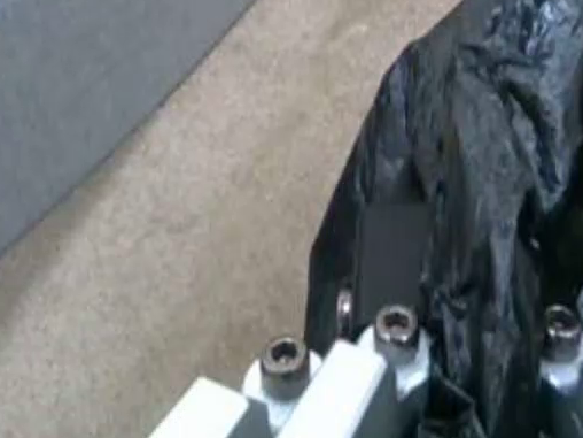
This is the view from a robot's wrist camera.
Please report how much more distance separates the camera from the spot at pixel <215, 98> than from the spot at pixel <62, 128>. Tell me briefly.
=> Close to 95 millimetres.
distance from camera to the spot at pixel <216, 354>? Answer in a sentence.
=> That's 493 millimetres.
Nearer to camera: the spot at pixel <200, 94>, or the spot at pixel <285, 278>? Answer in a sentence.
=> That would be the spot at pixel <285, 278>.
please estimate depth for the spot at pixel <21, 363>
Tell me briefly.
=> Looks like 500 millimetres.
